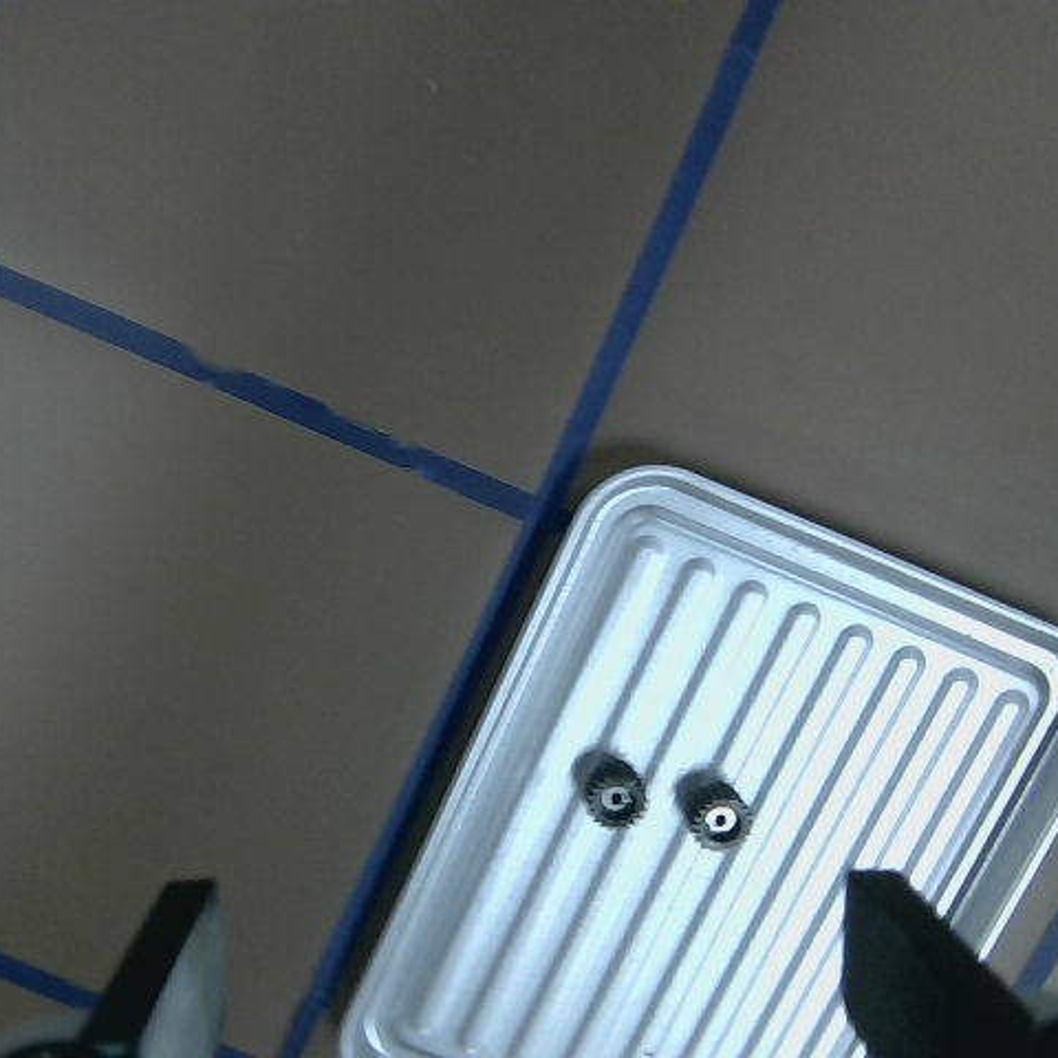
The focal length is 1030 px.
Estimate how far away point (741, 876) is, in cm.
37.7
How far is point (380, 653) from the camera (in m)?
0.370
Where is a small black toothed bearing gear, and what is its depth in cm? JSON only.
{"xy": [613, 792], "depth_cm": 36.2}
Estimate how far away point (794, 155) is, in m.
0.339
